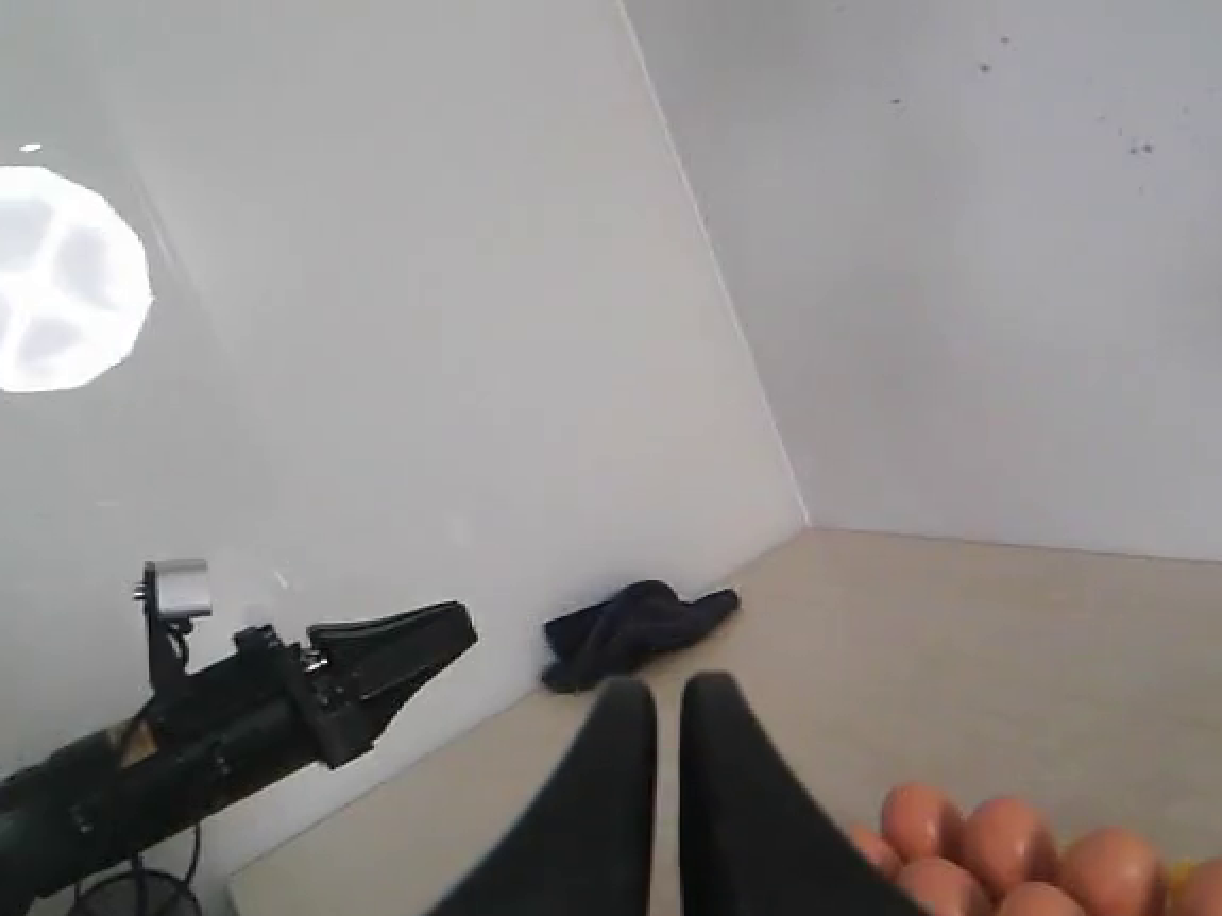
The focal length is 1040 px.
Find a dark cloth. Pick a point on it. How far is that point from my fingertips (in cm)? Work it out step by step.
Where the fingertips would meet: at (672, 744), depth ≈ 12.0 cm
Dark cloth: at (636, 625), depth ≈ 102.8 cm
Forward = object depth - fingertip depth = 102.8 - 12.0 = 90.8 cm
Right of the fingertips ≈ -3.9 cm
Down from the fingertips ≈ 12.5 cm
Straight-line distance = sqrt(forward^2 + right^2 + down^2) = sqrt(90.8^2 + (-3.9)^2 + 12.5^2) = 91.7 cm
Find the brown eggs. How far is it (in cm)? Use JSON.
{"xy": [1063, 883], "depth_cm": 45.2}
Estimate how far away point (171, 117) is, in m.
0.883
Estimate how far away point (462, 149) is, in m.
1.014
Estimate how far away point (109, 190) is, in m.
0.861
